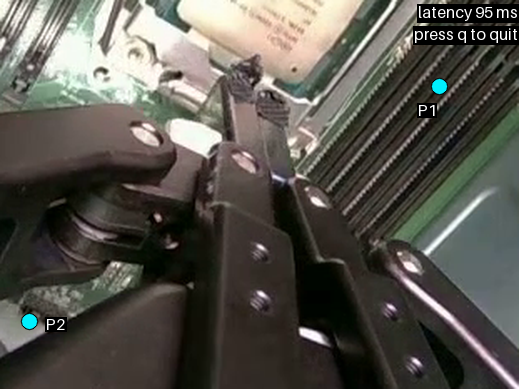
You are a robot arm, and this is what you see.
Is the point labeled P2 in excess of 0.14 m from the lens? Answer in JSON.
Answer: {"value": true}
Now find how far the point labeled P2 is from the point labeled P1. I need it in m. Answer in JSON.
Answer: {"value_m": 0.172}
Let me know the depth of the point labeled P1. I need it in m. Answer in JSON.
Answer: {"value_m": 0.201}
